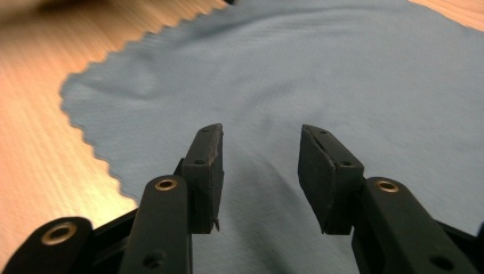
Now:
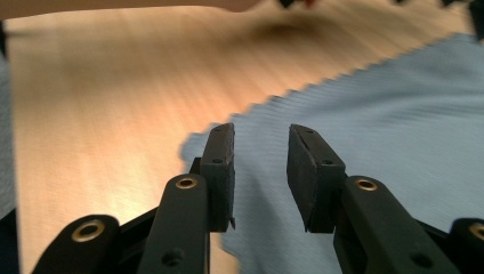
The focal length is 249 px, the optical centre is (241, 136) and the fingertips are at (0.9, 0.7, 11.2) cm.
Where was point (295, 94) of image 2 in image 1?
[167, 30]
